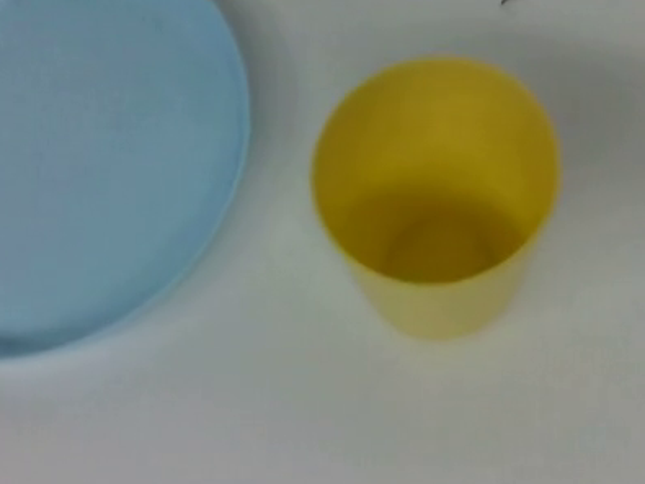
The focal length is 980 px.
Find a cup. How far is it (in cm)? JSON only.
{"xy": [435, 190], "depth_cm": 38.5}
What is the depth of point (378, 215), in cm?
37.8
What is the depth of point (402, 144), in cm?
35.6
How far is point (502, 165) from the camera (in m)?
0.361
